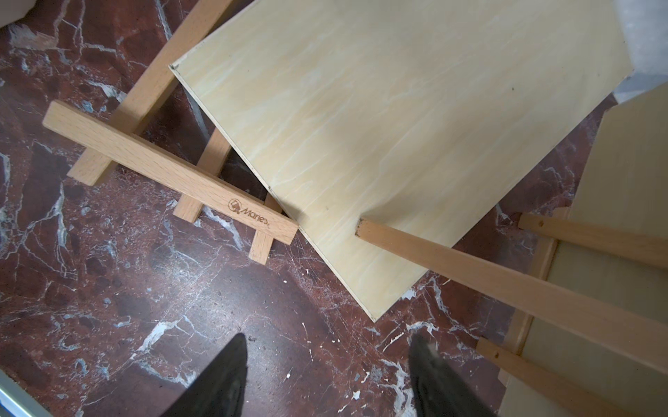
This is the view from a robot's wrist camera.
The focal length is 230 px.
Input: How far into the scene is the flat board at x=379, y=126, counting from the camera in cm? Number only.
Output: 23.4
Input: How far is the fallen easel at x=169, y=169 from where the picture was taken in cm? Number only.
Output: 18.1
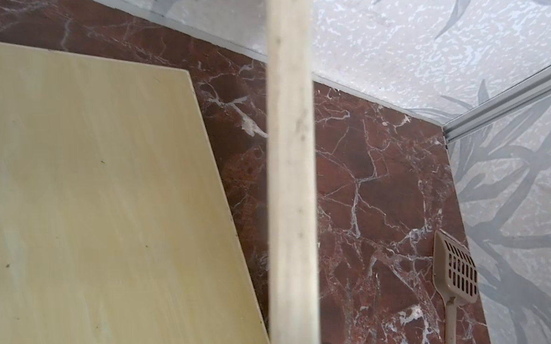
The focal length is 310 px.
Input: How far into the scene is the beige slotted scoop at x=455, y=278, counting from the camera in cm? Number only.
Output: 46.8
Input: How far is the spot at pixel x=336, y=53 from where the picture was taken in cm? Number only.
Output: 49.0
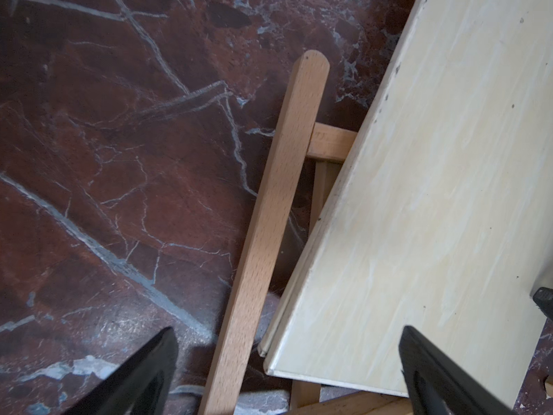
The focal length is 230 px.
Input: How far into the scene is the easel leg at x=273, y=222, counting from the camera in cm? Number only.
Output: 13.5
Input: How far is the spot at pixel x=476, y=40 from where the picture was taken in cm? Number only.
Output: 15.3
